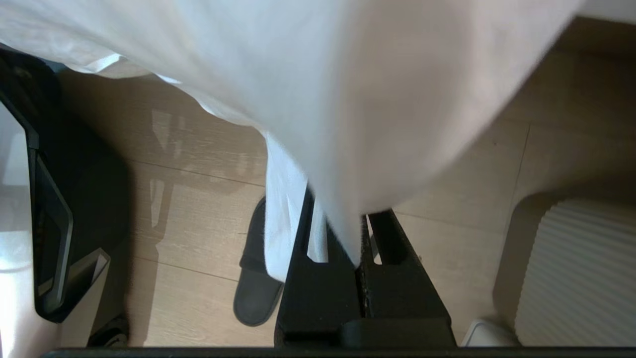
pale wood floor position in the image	<199, 164>
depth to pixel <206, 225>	0.671 m
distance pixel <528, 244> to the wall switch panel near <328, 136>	Not in view
